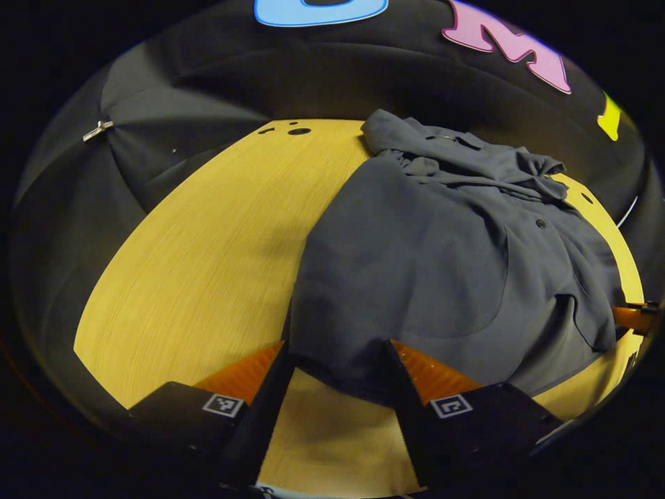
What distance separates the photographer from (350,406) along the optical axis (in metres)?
0.106

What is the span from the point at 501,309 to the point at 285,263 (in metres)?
0.190

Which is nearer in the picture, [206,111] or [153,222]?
[153,222]

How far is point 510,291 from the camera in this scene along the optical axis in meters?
0.143

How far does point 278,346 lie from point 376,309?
7.0cm

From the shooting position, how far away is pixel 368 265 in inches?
6.50

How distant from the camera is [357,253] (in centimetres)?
16.9

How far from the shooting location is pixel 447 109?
0.377m

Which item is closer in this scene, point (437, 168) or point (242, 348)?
point (242, 348)

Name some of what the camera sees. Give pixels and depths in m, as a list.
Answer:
- wooden counter (208, 277): 0.182 m

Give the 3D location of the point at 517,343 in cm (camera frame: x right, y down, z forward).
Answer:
(14.1, 8.1, 11.1)

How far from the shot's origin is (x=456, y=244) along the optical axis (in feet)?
0.589

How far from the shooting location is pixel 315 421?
0.324ft

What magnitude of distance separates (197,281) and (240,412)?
0.521 feet

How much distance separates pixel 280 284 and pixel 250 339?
0.057 metres

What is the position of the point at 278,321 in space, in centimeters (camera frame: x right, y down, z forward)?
(-4.0, 6.1, 15.3)

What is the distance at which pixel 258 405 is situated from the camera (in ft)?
0.211

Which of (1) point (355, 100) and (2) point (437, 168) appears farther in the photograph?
(1) point (355, 100)
